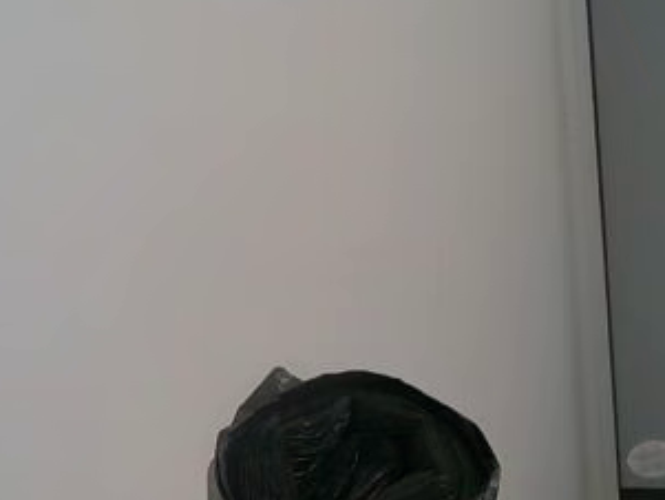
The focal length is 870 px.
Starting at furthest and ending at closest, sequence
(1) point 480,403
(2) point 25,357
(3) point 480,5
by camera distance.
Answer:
(3) point 480,5, (1) point 480,403, (2) point 25,357

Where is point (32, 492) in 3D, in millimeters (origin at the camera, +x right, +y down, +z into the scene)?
(-155, 125, 435)

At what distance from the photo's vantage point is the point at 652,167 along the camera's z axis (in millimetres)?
1101

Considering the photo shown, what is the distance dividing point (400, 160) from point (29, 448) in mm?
440

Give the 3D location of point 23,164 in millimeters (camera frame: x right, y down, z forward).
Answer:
(-162, -44, 459)

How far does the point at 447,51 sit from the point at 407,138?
0.131m

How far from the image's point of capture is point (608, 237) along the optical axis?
1.120m

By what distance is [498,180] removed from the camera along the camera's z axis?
0.940 meters

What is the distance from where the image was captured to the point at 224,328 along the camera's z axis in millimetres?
566

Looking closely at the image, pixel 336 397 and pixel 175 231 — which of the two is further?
pixel 175 231

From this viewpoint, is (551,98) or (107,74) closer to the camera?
(107,74)

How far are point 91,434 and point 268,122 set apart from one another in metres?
0.266

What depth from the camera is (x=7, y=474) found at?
42.4cm

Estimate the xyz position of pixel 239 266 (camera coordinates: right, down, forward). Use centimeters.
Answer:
(-6.2, 1.2, 58.6)

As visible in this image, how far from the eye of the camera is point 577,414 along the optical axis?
1.090 meters

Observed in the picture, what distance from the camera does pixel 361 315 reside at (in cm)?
70.3

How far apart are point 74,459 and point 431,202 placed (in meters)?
0.455

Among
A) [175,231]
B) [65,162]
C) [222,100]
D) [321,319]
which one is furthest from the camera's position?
[321,319]

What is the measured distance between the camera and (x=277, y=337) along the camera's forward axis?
0.611 m

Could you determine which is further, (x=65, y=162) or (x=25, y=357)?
(x=65, y=162)

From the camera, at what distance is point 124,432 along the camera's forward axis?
0.490 metres

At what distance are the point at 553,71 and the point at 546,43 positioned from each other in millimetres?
35

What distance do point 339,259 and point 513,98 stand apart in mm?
410
